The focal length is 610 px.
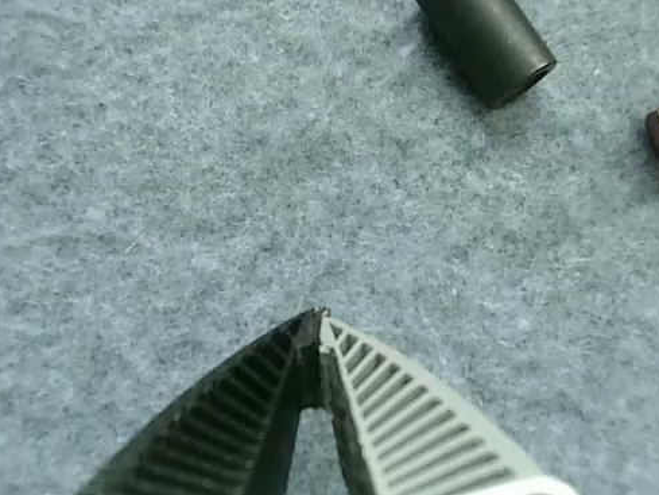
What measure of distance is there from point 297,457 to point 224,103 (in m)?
0.08

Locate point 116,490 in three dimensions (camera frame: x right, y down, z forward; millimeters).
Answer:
(-28, 32, 82)

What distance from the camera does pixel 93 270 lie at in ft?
0.47

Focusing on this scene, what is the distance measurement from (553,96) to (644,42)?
0.086 feet

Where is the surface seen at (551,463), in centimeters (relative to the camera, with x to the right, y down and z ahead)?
(4.9, 4.8, 13.4)

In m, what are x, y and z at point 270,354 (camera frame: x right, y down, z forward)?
(-0.011, 0.020, 0.115)

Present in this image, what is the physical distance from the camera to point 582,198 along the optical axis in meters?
0.14

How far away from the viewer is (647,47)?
0.14 meters

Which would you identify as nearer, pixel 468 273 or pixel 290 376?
pixel 290 376

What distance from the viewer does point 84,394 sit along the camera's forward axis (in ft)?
0.46

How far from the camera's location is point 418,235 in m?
0.14

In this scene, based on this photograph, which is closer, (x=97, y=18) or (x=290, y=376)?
(x=290, y=376)

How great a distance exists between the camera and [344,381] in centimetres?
10.5

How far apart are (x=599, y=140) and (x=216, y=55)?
9.3 centimetres

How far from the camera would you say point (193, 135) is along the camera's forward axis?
14.5cm

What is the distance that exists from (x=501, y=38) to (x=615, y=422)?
8.8 cm

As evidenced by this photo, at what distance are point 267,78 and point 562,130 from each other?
71mm

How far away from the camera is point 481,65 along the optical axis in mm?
133

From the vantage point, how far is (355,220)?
141 mm

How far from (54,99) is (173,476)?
10.1cm
